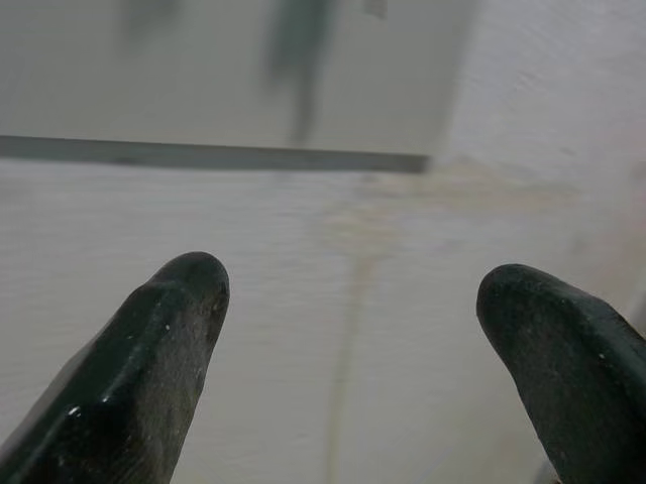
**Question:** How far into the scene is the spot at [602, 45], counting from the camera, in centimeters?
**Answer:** 23.6 centimeters

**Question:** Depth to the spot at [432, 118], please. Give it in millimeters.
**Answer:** 222 millimeters

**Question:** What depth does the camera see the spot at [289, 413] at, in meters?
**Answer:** 0.315 meters

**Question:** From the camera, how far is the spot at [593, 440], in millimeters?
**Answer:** 65 millimeters

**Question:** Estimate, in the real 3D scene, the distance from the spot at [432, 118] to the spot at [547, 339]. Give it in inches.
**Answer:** 6.7 inches

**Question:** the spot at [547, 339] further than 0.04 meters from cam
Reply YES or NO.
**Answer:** YES

